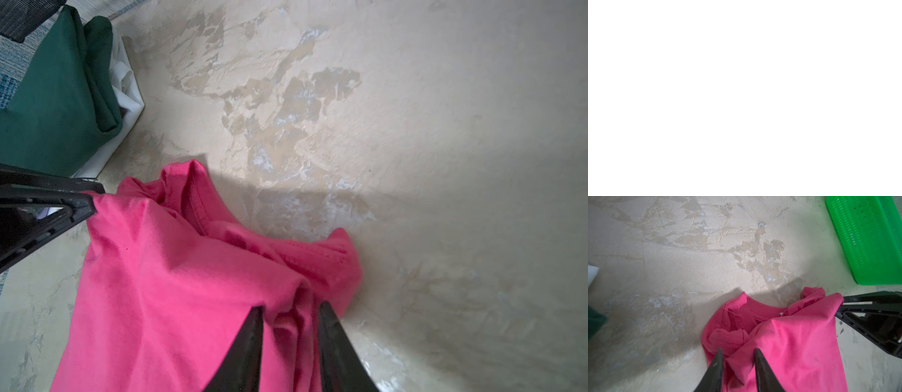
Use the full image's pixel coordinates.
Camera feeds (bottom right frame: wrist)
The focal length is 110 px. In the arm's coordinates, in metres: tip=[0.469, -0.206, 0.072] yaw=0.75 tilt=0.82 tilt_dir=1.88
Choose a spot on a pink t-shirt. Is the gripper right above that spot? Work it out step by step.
Pink t-shirt: at (791, 340)
Where the gripper would land: (738, 354)
Offset right in the image ≈ 0.083 m
Offset up in the image ≈ 0.004 m
Image right, in the arm's axes = (cos(yaw), sin(yaw)) = (cos(0.75), sin(0.75)) = (0.732, 0.682)
Image up, in the arm's axes = (-sin(yaw), cos(yaw)) = (-0.682, 0.732)
Move = offset right × image right + offset up × image up = 0.083 × (0.732, 0.682) + 0.004 × (-0.682, 0.732) = (0.058, 0.060) m
New position = tip + move = (0.469, -0.206) + (0.058, 0.060) = (0.527, -0.146) m
Distance to move = √(0.058² + 0.060²) = 0.083 m
Lined up (within 0.02 m)? 0.083 ≥ 0.02, so no
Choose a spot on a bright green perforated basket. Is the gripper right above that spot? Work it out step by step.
Bright green perforated basket: at (868, 238)
Where the gripper would land: (738, 354)
Offset right in the image ≈ 0.385 m
Offset up in the image ≈ 0.229 m
Image right, in the arm's axes = (cos(yaw), sin(yaw)) = (cos(0.75), sin(0.75)) = (0.732, 0.682)
Image up, in the arm's axes = (-sin(yaw), cos(yaw)) = (-0.682, 0.732)
Move = offset right × image right + offset up × image up = 0.385 × (0.732, 0.682) + 0.229 × (-0.682, 0.732) = (0.126, 0.430) m
New position = tip + move = (0.469, -0.206) + (0.126, 0.430) = (0.595, 0.224) m
Distance to move = √(0.126² + 0.430²) = 0.448 m
Lined up (within 0.02 m)? 0.448 ≥ 0.02, so no
